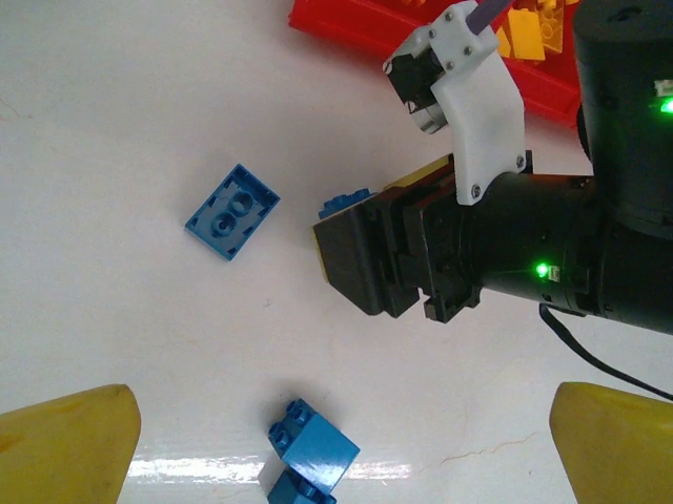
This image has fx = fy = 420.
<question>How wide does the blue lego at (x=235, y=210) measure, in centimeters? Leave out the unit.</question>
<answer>3.1</answer>
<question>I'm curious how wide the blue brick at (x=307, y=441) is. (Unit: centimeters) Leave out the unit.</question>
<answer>3.1</answer>
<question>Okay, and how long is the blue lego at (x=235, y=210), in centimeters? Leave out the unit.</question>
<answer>4.6</answer>
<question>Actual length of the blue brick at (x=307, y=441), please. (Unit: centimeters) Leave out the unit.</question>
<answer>4.7</answer>
